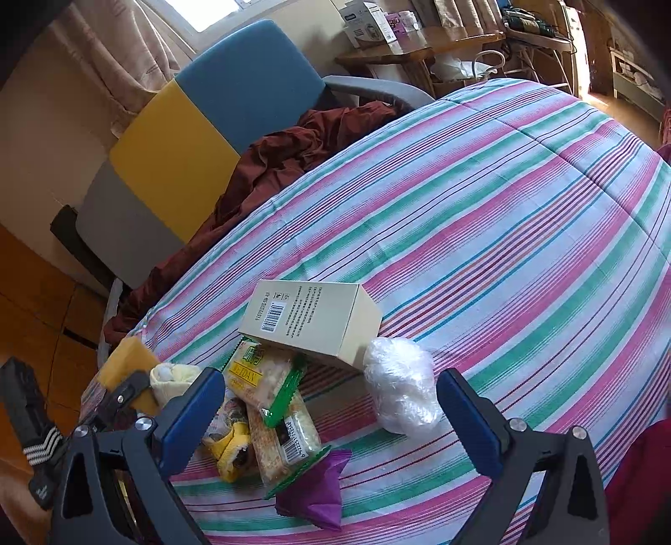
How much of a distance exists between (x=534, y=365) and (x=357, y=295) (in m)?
0.132

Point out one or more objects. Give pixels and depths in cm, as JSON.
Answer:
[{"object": "snack packet", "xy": [262, 382], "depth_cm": 17.1}, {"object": "cloth", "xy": [174, 377], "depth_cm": 17.6}, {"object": "purple wrapper", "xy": [315, 491], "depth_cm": 12.9}, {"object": "yellow pouch", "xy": [229, 449], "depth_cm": 16.4}, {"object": "sponge", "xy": [126, 365], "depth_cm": 17.6}, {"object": "cream box", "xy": [310, 319], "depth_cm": 17.1}]

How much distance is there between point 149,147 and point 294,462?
3.138ft

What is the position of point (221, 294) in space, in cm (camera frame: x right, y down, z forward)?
(-14.3, 0.2, 31.9)

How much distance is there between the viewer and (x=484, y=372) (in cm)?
14.4

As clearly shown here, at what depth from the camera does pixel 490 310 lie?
161 mm

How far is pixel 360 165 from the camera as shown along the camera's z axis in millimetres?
307

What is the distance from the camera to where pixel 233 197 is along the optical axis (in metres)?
0.475

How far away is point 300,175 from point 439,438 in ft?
1.577

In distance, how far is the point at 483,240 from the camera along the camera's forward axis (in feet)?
0.613

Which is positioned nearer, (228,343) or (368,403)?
(368,403)

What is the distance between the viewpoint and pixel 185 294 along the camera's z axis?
37.0cm

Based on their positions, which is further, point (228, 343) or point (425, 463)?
point (228, 343)

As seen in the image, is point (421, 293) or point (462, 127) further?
point (462, 127)

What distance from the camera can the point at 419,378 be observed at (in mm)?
138

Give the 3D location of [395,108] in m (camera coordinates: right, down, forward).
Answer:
(0.133, -0.373, 0.414)

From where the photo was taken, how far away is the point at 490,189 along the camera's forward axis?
20.2 cm

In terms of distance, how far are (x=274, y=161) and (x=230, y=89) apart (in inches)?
16.37
